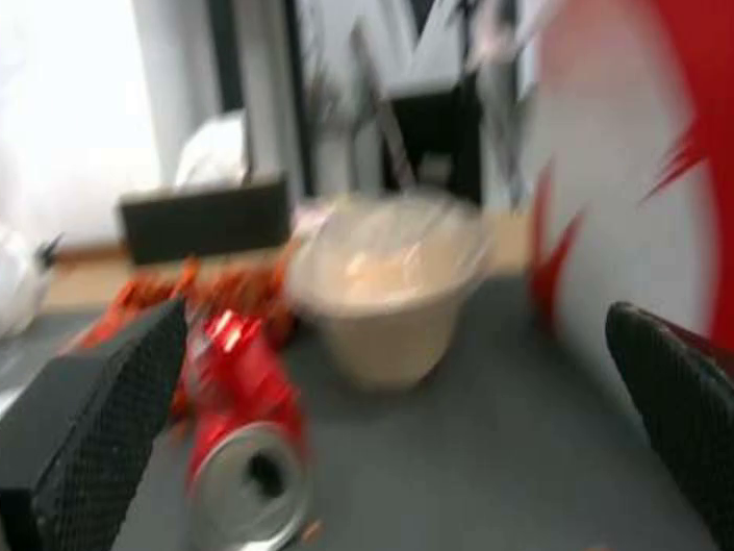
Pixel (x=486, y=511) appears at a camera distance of 264 millimeters.
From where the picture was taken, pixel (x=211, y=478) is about 245 millimeters away.
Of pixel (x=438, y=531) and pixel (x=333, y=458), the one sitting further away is pixel (x=333, y=458).
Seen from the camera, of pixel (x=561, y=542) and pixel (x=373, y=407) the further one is pixel (x=373, y=407).
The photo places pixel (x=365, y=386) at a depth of 383 millimeters.
